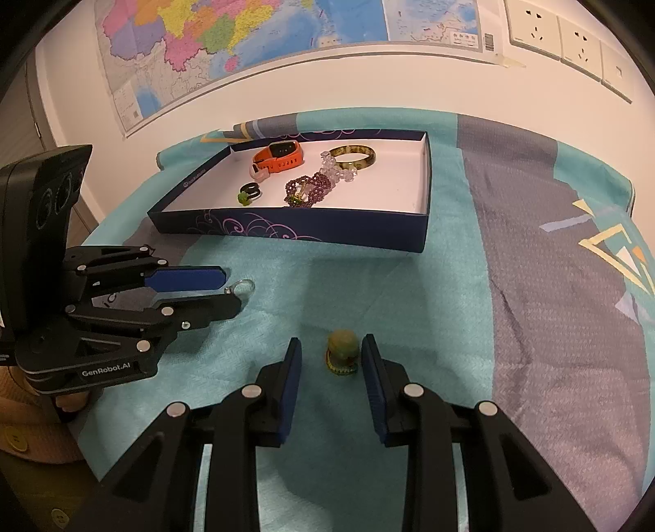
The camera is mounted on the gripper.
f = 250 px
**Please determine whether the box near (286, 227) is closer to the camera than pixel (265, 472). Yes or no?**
no

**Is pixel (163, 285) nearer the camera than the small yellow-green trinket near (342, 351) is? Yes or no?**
no

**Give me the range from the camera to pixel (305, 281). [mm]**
It's 165 mm away.

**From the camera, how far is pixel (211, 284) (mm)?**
Depth: 169 mm.

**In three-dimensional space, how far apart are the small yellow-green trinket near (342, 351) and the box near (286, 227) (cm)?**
That's roughly 10.8 cm.

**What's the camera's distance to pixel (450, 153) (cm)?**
25.4 cm, roughly.

